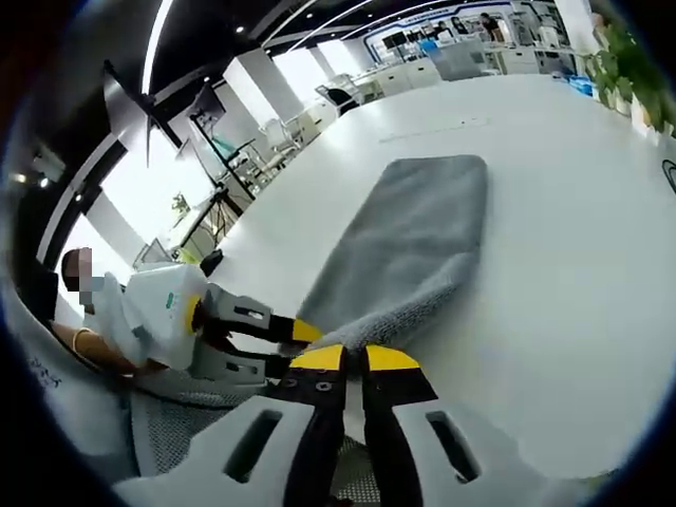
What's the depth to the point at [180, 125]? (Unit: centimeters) It's 325.0 cm away.
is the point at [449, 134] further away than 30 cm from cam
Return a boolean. true
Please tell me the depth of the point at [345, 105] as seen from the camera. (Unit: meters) Around 2.278 m.
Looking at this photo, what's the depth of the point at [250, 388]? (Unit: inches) Around 5.6 in.
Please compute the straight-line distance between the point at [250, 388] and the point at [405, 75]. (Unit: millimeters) approx 3058 mm
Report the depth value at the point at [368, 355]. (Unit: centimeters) Depth: 9.6 cm.
